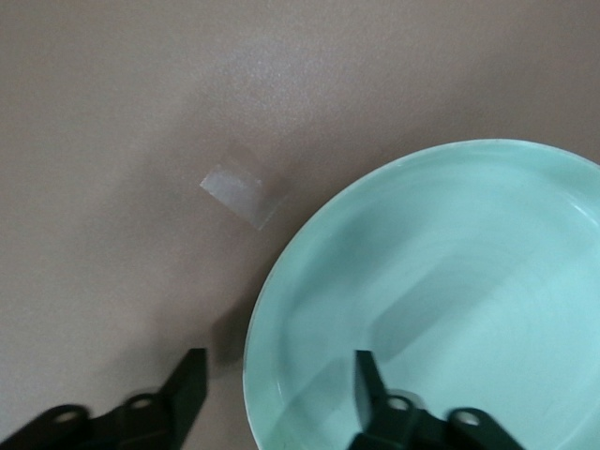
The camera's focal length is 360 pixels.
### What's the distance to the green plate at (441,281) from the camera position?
I'd say 6.0 in.

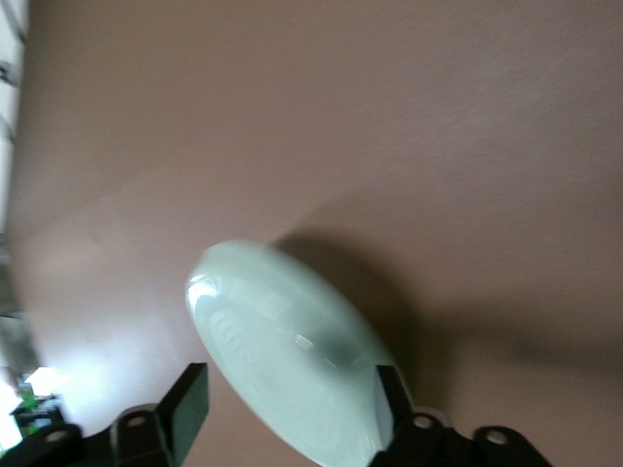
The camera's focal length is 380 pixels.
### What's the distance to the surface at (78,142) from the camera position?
I'd say 18.4 in.

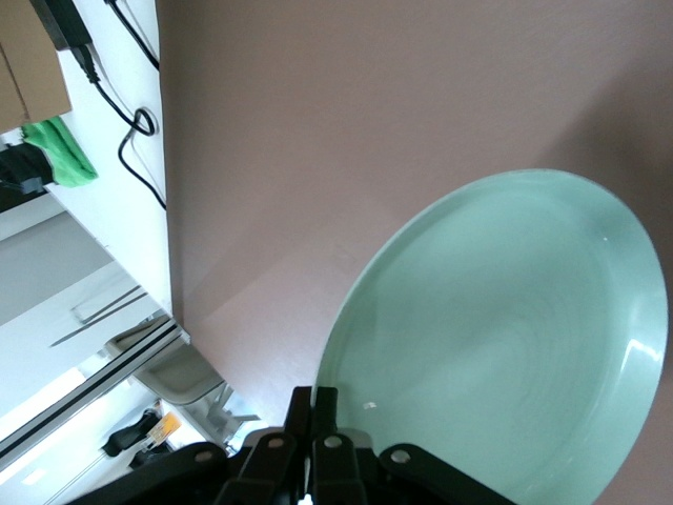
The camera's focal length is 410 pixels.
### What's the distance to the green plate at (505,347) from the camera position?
I'd say 7.4 in.

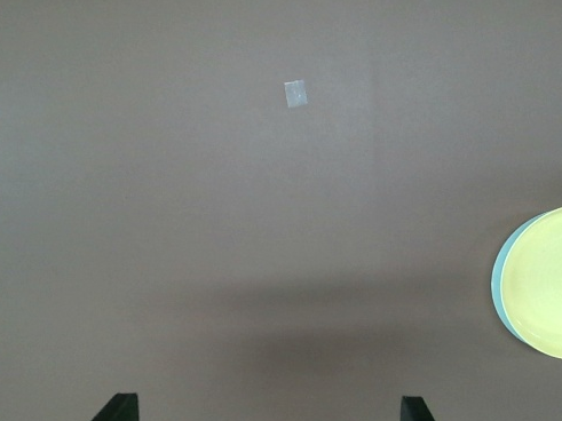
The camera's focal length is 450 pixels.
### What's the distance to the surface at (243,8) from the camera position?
I'd say 21.1 in.

